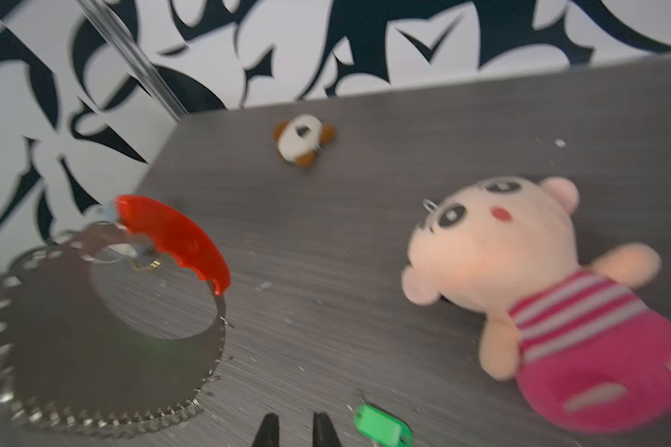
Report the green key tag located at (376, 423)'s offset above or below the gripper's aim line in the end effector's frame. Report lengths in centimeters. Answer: 15.2 down
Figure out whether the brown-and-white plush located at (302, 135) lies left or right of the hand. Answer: right
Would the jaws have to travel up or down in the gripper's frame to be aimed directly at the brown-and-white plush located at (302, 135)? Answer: up
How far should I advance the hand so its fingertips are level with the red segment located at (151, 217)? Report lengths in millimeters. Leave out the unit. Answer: 103
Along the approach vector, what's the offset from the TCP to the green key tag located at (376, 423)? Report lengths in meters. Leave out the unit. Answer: 0.110
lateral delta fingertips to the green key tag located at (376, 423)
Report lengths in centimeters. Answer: 7.2 right
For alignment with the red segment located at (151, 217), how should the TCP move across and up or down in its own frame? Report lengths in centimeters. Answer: 8.2 left; 2.9 up
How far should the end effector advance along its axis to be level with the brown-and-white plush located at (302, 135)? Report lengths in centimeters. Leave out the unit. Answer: 41.4
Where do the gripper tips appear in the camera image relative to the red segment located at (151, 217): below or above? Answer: below
